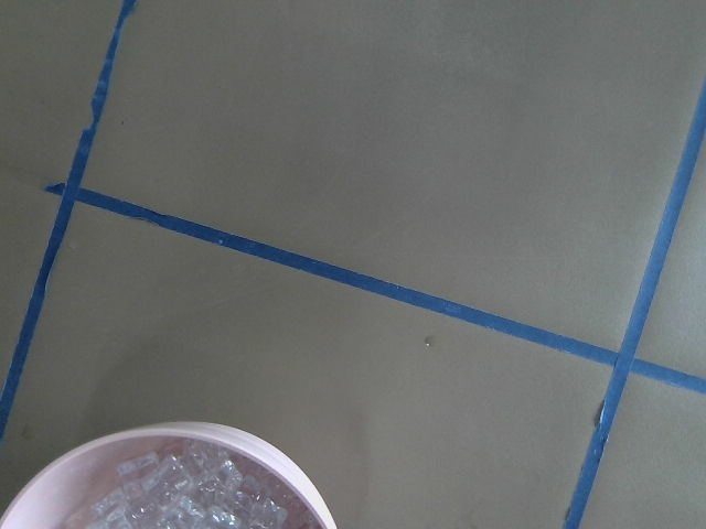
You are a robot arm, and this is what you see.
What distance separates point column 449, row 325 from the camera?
Approximately 35.1 centimetres.
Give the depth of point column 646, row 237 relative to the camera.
Approximately 34.6 centimetres.
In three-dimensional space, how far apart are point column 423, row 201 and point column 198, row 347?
Approximately 18.7 centimetres.
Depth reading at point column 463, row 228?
Approximately 35.0 centimetres.
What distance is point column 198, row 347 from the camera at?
Approximately 35.8 centimetres.
